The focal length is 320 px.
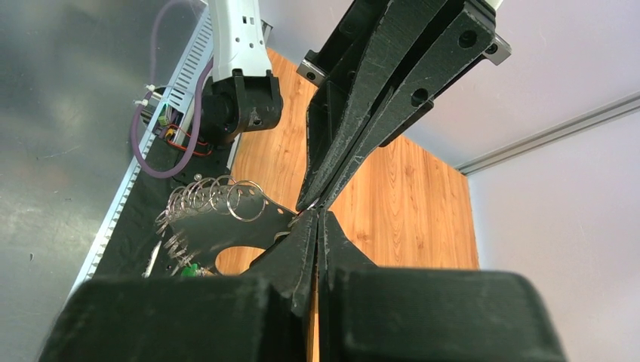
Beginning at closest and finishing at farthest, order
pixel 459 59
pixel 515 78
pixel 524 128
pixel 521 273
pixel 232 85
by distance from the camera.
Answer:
1. pixel 459 59
2. pixel 232 85
3. pixel 515 78
4. pixel 521 273
5. pixel 524 128

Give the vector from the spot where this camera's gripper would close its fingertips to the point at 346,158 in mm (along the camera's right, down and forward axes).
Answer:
(21, -28, 13)

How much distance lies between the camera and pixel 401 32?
14.5 cm

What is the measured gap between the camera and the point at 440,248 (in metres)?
0.77

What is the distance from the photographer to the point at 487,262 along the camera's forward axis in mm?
855

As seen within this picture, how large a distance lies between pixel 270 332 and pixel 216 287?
12 millimetres

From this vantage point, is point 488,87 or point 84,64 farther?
point 488,87

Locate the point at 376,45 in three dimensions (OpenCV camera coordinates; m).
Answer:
(0.027, -0.061, 0.148)

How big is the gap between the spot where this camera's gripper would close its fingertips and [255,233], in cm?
4.1

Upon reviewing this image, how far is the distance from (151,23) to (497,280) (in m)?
0.61

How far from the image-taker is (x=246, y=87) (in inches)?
15.40

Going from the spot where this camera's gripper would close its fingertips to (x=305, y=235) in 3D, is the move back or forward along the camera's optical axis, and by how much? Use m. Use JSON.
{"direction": "back", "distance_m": 0.040}

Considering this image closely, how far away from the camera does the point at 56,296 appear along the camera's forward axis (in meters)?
0.33

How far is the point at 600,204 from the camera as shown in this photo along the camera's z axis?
711 mm

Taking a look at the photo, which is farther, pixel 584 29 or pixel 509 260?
pixel 509 260

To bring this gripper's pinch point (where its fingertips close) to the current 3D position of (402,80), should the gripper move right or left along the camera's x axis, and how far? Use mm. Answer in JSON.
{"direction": "right", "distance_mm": 48}

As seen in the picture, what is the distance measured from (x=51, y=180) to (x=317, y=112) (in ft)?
1.12

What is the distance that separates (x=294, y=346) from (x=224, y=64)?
382 mm

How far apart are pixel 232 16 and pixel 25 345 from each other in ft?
1.30

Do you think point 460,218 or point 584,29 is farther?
point 460,218

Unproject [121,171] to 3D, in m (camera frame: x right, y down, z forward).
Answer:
(-0.247, -0.010, 0.407)

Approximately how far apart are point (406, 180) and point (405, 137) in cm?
13.2

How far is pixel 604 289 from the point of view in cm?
65.3

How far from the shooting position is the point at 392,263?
0.66 m

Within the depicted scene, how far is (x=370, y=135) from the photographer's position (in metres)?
0.16

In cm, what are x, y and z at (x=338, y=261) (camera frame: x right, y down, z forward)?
(0.6, 2.2, 8.7)

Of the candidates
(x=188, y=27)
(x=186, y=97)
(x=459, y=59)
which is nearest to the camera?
(x=459, y=59)
